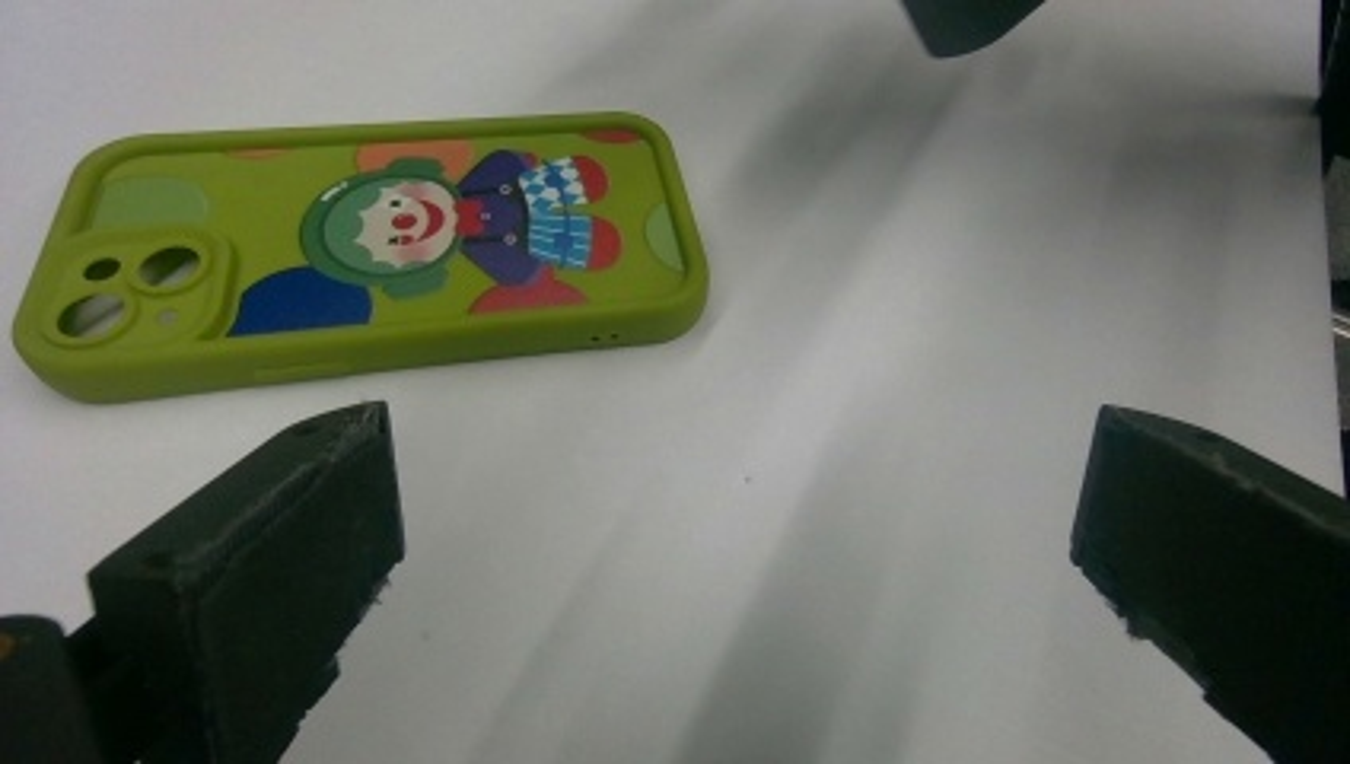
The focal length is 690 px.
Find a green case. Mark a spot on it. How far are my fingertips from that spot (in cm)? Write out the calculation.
Where the fingertips would meet: at (733, 428), depth ~ 11.4 cm
Green case: at (269, 256), depth ~ 16.3 cm
Ahead = object depth - fingertip depth = 16.3 - 11.4 = 4.9 cm
Right of the fingertips ~ -10.6 cm
Down from the fingertips ~ -3.7 cm
Straight-line distance = sqrt(ahead**2 + right**2 + down**2) = sqrt(4.9**2 + (-10.6)**2 + (-3.7)**2) = 12.2 cm
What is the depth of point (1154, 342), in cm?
19.1
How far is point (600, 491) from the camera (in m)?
0.15
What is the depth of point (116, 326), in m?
0.15
